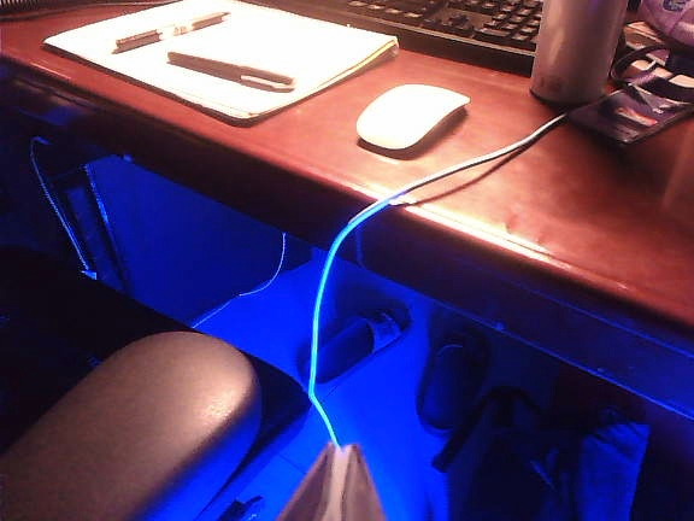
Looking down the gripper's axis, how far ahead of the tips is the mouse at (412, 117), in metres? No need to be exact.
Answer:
approximately 0.35 metres
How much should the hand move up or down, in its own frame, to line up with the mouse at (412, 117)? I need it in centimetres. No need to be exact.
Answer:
down 5 centimetres
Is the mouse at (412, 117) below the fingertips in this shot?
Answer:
no
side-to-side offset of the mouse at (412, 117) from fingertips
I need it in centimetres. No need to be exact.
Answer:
right 2 centimetres
